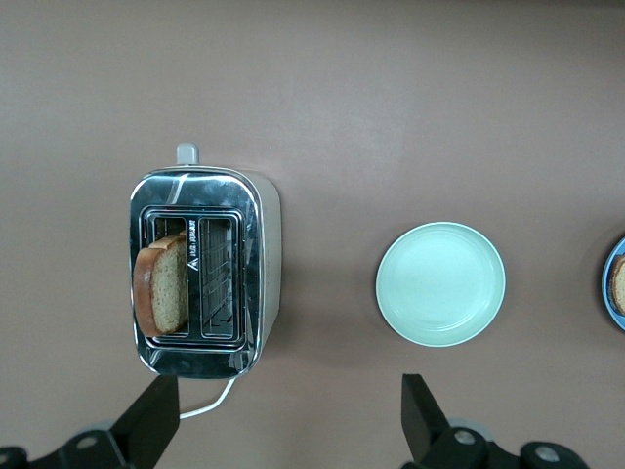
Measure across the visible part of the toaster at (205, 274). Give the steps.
True size ≈ 24.7 cm
Edge pixels: (205, 166), (205, 378)
Size in pixels = 378 − 166 = 212 px
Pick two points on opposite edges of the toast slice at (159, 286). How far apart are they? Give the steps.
True size ≈ 10.2 cm
Edge pixels: (158, 240), (161, 334)
Size in pixels = √((161 − 158)² + (334 − 240)²) = 94 px
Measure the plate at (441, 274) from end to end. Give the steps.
True size ≈ 19.9 cm
Edge pixels: (376, 284), (505, 284)
Size in pixels = 505 − 376 = 129 px
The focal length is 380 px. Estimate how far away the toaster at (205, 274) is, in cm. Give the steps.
Depth = focal length × true size ÷ size in pixels = 380 × 24.7 ÷ 212 = 44.3 cm
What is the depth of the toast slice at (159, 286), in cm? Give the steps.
Depth = focal length × true size ÷ size in pixels = 380 × 10.2 ÷ 94 = 41.2 cm
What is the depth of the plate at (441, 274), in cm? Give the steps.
Depth = focal length × true size ÷ size in pixels = 380 × 19.9 ÷ 129 = 58.6 cm
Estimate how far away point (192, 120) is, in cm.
58.2
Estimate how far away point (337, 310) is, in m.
0.615
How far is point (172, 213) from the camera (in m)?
0.417
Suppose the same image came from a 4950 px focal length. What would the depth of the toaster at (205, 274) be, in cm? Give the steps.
Depth = focal length × true size ÷ size in pixels = 4950 × 24.7 ÷ 212 = 576.7 cm
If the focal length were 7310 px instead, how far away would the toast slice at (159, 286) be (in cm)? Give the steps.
Depth = focal length × true size ÷ size in pixels = 7310 × 10.2 ÷ 94 = 793.2 cm
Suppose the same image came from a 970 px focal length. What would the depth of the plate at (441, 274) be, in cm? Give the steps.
Depth = focal length × true size ÷ size in pixels = 970 × 19.9 ÷ 129 = 149.6 cm
